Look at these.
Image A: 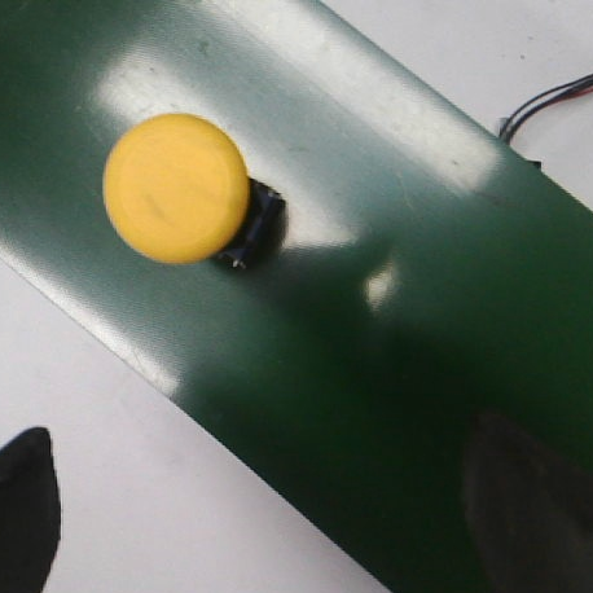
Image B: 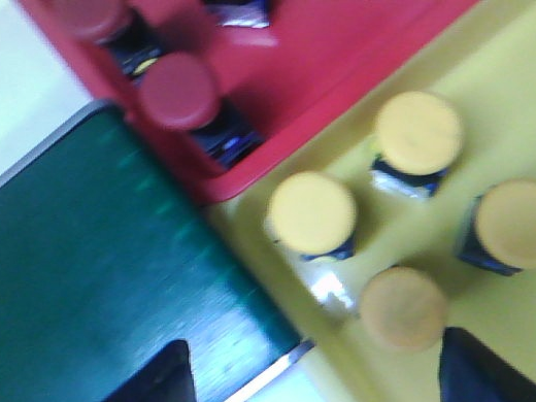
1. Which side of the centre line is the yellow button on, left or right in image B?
Right.
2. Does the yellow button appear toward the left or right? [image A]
Left.
